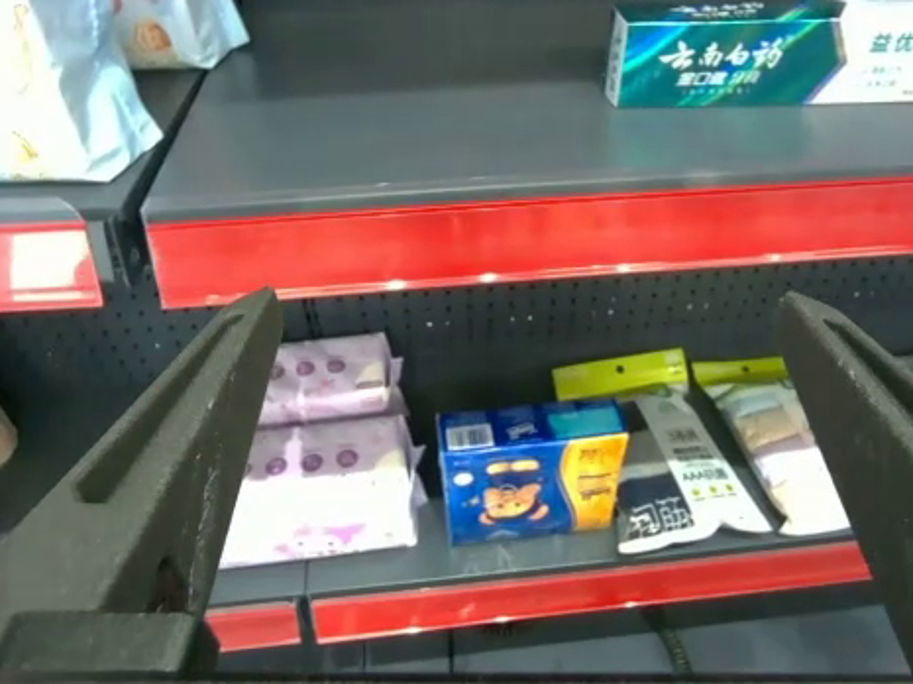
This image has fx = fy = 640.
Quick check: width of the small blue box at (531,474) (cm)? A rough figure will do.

In reality, the small blue box at (531,474) is 16 cm wide.

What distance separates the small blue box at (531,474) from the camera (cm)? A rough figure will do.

In this image, the depth of the small blue box at (531,474) is roughly 57 cm.

